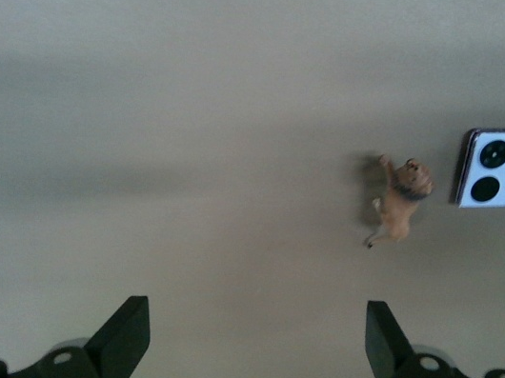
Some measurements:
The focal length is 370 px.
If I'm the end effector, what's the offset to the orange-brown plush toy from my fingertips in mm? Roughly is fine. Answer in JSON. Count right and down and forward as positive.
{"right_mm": 122, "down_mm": -47, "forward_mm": 162}
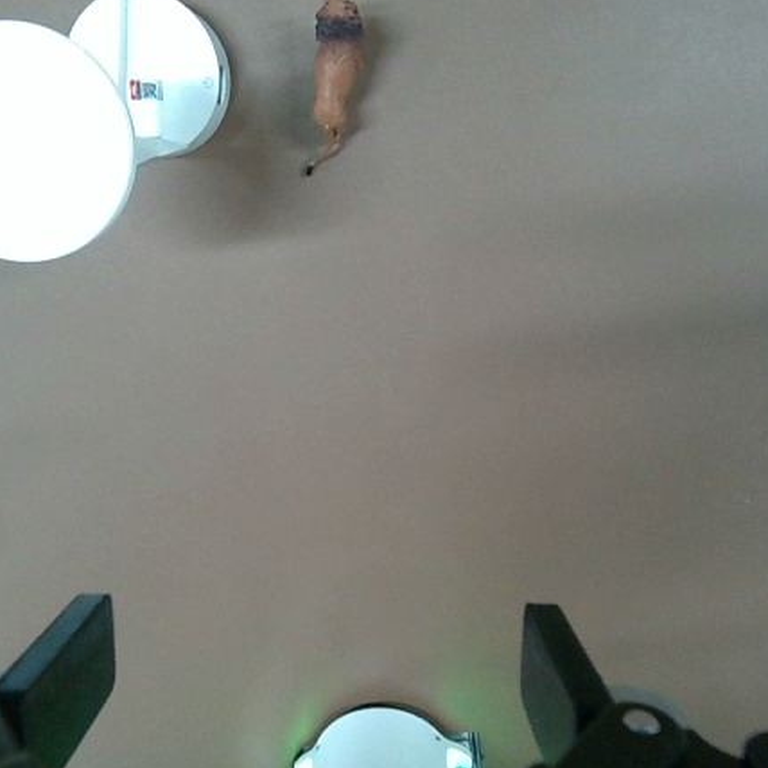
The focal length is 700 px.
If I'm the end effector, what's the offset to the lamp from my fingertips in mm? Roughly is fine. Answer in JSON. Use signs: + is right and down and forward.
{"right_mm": -158, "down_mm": -176, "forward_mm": 201}
